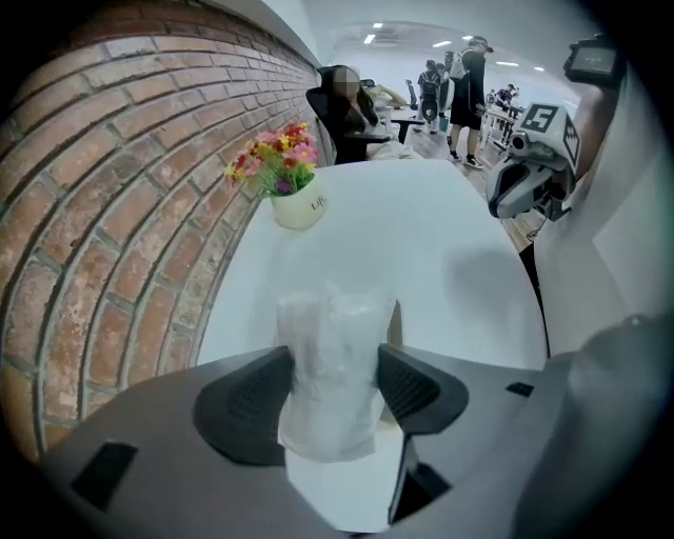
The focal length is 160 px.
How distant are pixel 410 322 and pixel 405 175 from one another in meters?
0.389

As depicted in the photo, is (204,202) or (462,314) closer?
(462,314)

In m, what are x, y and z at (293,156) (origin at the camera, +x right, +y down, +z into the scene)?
(-0.058, -0.158, 0.187)

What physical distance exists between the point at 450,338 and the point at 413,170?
0.443m

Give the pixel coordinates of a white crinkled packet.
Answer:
(331,370)

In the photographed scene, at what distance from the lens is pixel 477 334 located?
0.552ft

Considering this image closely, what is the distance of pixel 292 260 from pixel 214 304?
7.35 inches

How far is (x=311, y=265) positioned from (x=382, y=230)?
0.149 metres

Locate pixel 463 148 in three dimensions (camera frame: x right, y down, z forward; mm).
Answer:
(2164, -2063, 1847)

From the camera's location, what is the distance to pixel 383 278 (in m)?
0.238

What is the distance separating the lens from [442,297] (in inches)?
8.08

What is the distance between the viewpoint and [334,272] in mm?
259

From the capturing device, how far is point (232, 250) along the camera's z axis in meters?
0.341

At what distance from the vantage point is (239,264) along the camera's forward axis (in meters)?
0.312

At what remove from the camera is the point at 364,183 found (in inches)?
14.98

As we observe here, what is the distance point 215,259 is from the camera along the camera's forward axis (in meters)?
0.292

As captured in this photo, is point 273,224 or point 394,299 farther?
point 273,224

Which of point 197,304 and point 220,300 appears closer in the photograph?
point 197,304
